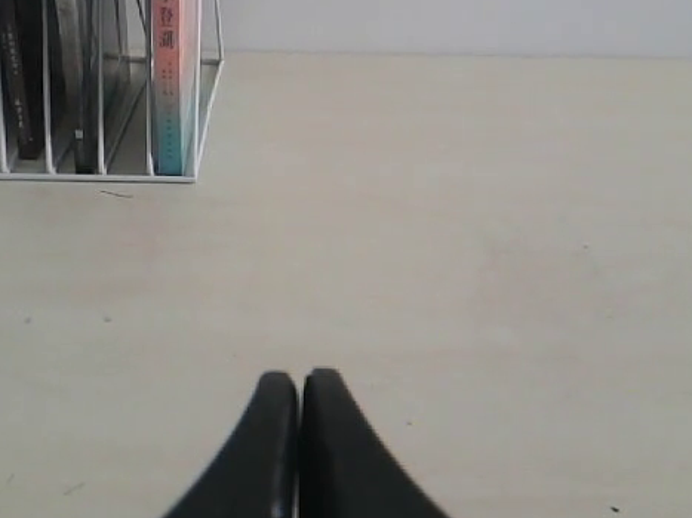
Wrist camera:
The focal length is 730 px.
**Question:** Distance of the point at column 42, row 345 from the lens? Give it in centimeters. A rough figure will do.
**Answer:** 35 cm

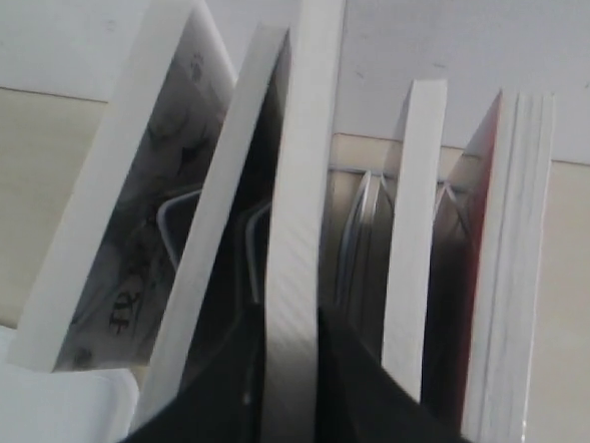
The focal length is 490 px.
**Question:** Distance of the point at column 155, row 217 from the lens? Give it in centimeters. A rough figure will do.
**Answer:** 20 cm

